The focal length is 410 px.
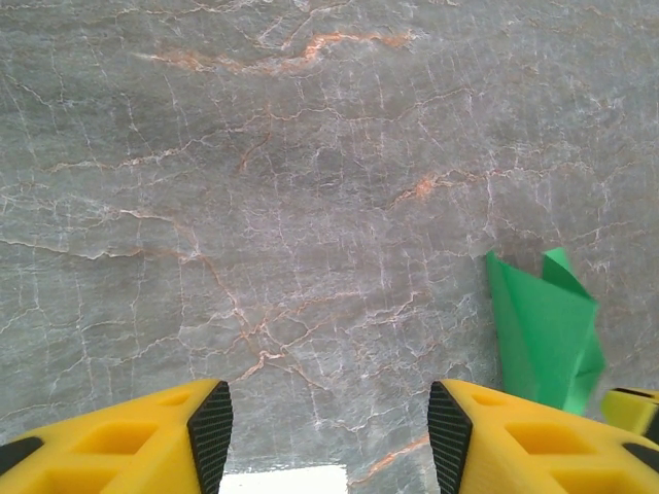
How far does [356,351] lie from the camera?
0.812ft

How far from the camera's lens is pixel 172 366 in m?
0.202

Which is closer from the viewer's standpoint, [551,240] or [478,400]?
[478,400]

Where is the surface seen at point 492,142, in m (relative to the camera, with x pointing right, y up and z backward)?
(0.128, 0.080, -0.306)

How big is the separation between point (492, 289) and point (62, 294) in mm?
268

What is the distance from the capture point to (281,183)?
0.757 ft

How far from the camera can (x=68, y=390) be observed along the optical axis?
182 mm

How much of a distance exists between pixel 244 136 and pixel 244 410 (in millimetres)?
148

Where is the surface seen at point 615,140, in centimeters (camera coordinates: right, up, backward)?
(27.4, 10.1, -37.8)

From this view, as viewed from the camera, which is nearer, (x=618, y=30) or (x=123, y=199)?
(x=123, y=199)

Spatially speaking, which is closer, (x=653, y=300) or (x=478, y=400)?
(x=478, y=400)

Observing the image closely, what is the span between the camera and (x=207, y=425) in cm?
7.8

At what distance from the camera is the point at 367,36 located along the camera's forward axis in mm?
261

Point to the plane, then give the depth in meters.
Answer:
[545,333], 0.265 meters

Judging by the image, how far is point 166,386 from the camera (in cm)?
20.0

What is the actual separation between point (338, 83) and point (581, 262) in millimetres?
261

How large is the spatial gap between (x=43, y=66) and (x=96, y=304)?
11.1cm

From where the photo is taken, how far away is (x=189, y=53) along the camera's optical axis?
21.1 cm
